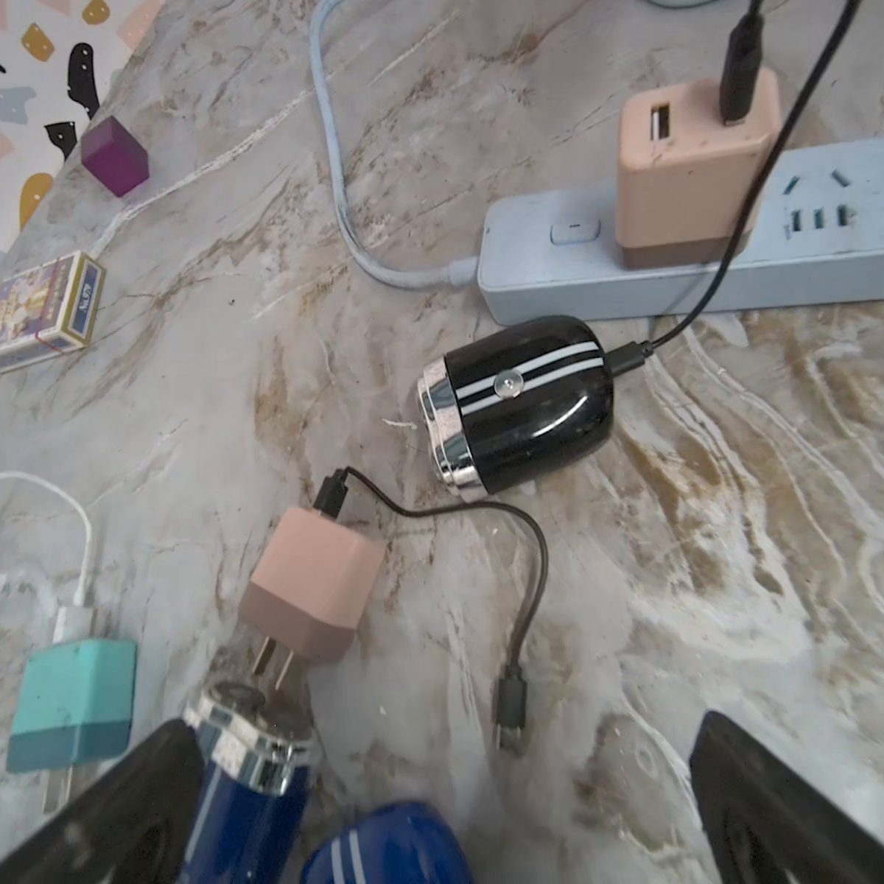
**Question:** Relative to my fingertips, how far to the side is the black shaver (cm)?
**Answer:** Right 2.4cm

**Question:** From the tips of the fingers, how far forward along the approach axis is the black shaver (cm)?
**Answer:** 10.0cm

**Question:** How far above or below the gripper's pointing line is the black shaver in the wrist camera image (cm)?
**Answer:** Up 2.9cm

